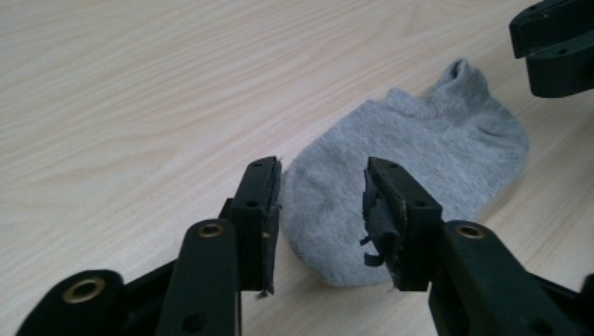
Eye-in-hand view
Determine the distance from the point at (273, 133) to the point at (430, 228). In inches, please. Tell me briefly. Roughly 5.0 inches.
What's the depth to the point at (238, 35) (inches)? Tell me briefly. 9.4 inches or so.
what is distance of the point at (342, 227) to the camera
In inches, please. Answer in a sentence. It's roughly 5.9 inches from the lens.
Determine whether the point at (430, 228) is located at a distance greater than 2 inches from the camera. Yes.
How far off is the point at (67, 76) from whoever took this picture (inches)? Answer in a sentence. I'd estimate 8.0 inches.
